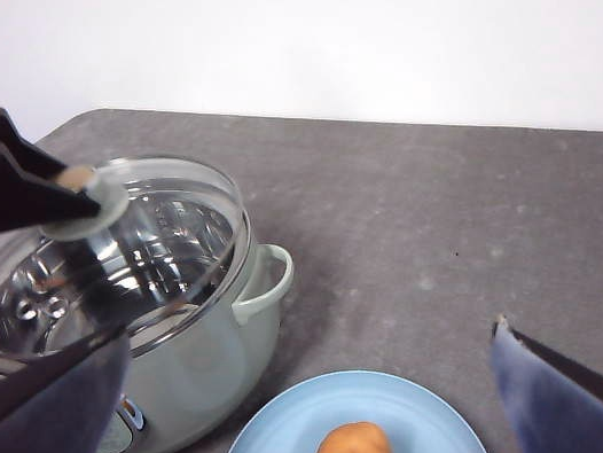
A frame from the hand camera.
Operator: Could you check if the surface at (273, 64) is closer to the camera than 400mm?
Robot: No
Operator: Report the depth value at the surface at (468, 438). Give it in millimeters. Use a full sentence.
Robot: The surface at (468, 438) sits 381mm from the camera.
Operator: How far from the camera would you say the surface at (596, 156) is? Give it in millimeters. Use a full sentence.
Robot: Measured from the camera, the surface at (596, 156) is 649mm away.
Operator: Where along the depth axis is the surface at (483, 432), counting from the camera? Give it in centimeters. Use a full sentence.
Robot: In camera coordinates, the surface at (483, 432) has a depth of 40cm.
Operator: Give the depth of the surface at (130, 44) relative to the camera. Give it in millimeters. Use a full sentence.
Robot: The surface at (130, 44) is at a depth of 919mm.
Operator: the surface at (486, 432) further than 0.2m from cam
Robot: Yes
